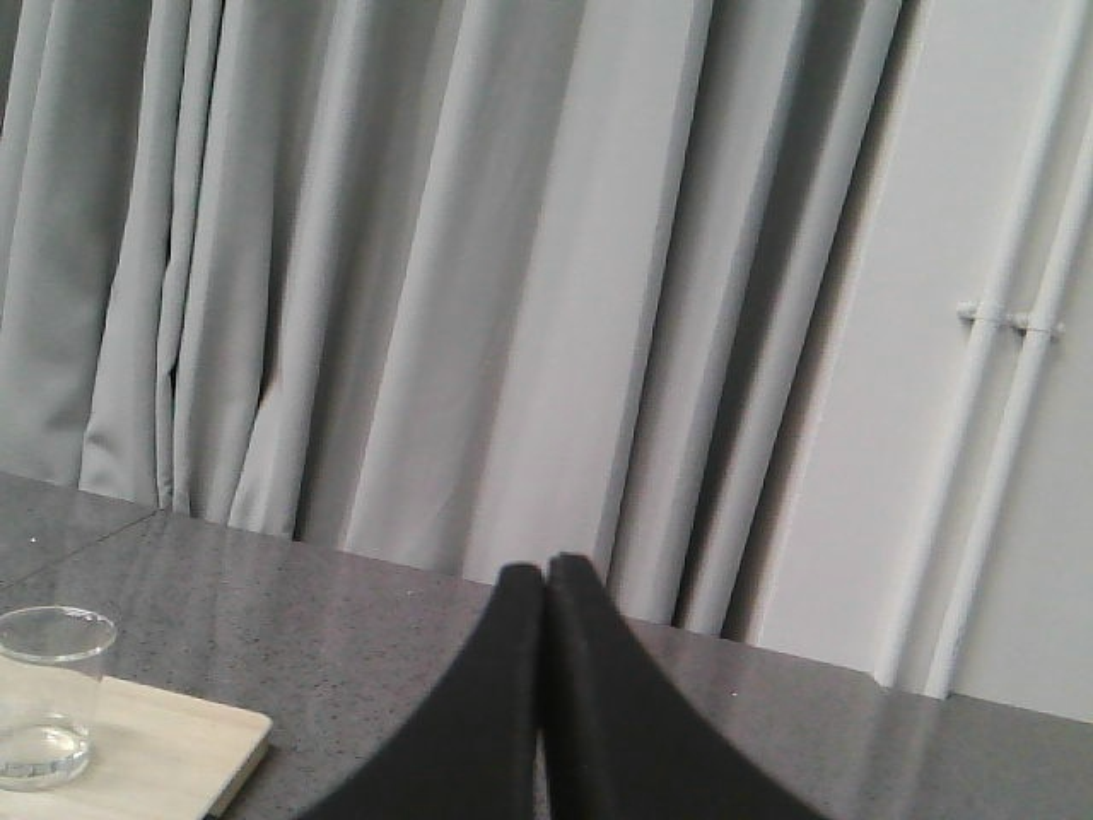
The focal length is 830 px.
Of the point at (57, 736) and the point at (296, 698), the point at (296, 698) is lower.
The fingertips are 21.9 cm off the table.
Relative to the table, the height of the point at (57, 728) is 4.8 cm.
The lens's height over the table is 26.1 cm.
